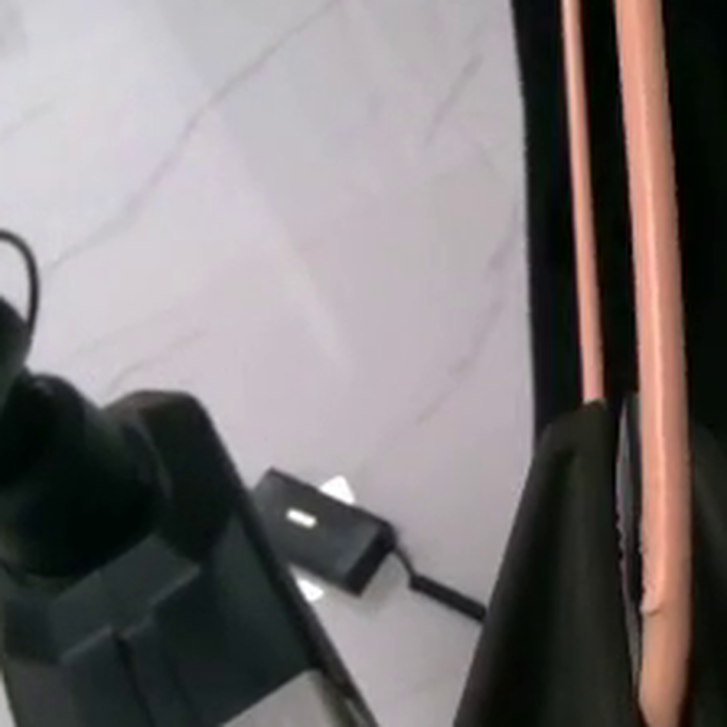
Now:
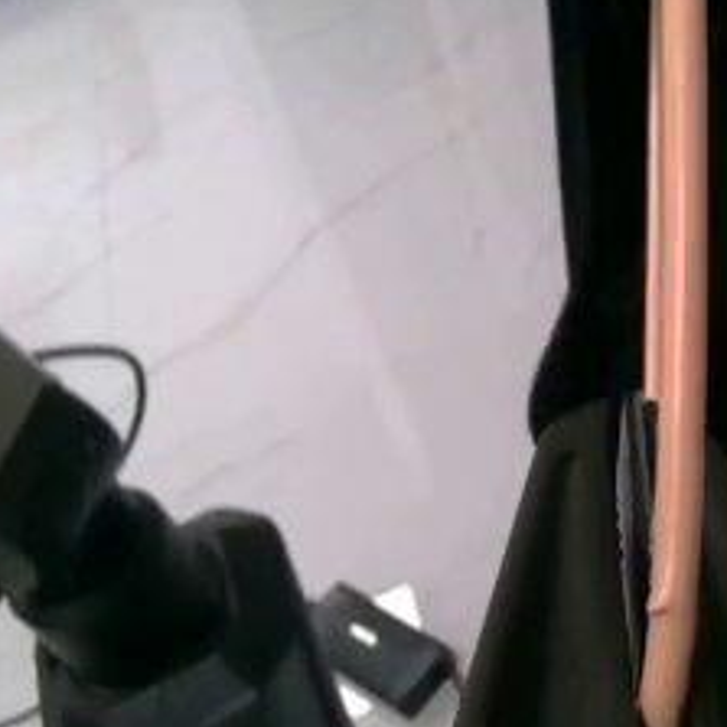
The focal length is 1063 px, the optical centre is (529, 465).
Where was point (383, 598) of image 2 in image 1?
[317, 484]
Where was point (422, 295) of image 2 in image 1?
[322, 169]
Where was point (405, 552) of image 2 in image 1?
[335, 436]
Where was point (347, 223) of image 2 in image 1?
[234, 100]
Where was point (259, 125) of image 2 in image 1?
[127, 2]
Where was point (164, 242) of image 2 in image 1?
[42, 137]
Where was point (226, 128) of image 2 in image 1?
[92, 8]
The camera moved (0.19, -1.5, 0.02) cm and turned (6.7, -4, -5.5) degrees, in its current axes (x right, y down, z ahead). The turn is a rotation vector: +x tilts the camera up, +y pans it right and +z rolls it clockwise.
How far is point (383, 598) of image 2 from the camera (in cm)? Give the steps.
Match in image 1: (317, 484)
Lens distortion: small
With the camera's turn undone = (317, 484) rotated by (-6.7, 4, 5.5) degrees = (385, 591)
Shift in y = 591 - 598 = -7 px, too small to triangulate
Estimated depth ≈ 144.9 cm
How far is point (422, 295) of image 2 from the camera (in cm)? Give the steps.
Match in image 1: (322, 169)
Lens distortion: small
With the camera's turn undone = (322, 169) rotated by (-6.7, 4, 5.5) degrees = (425, 287)
Shift in y = 287 - 295 = -8 px, too small to triangulate
Estimated depth ≈ 185.3 cm
